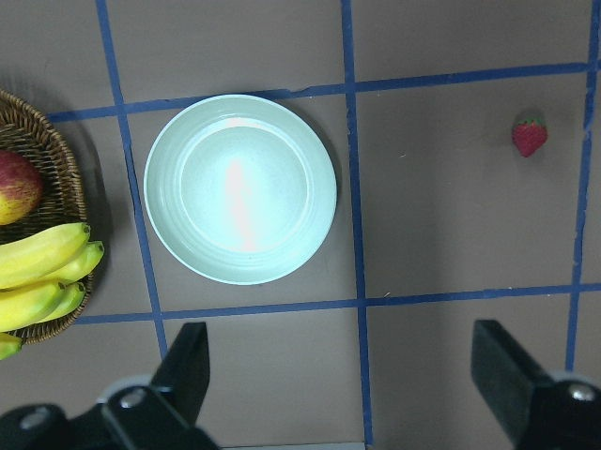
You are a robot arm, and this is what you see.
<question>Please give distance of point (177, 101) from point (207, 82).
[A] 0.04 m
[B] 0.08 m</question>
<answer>A</answer>
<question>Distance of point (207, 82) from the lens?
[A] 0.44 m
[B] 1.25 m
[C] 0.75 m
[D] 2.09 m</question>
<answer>A</answer>
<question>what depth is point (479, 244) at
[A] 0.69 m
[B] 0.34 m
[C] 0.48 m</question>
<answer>C</answer>
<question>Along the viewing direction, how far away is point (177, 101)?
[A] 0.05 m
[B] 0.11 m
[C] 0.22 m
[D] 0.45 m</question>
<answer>D</answer>
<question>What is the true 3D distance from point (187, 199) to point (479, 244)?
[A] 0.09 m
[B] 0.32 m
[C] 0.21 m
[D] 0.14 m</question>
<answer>B</answer>
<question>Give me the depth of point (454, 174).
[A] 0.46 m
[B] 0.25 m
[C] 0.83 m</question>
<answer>A</answer>
